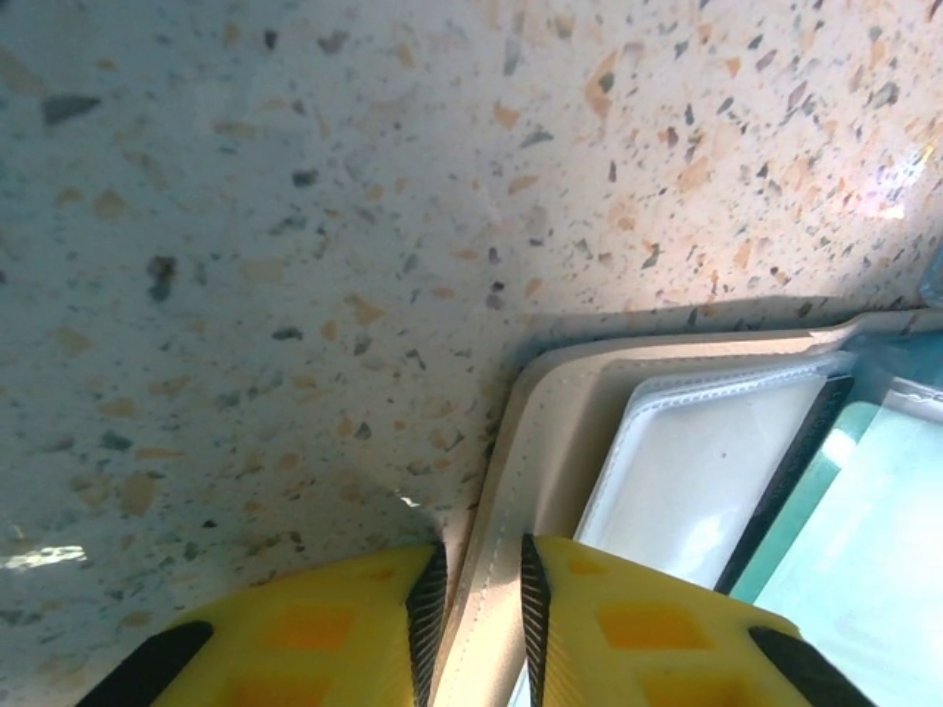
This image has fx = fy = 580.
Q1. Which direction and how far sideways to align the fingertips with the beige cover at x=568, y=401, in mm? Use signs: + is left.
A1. -12

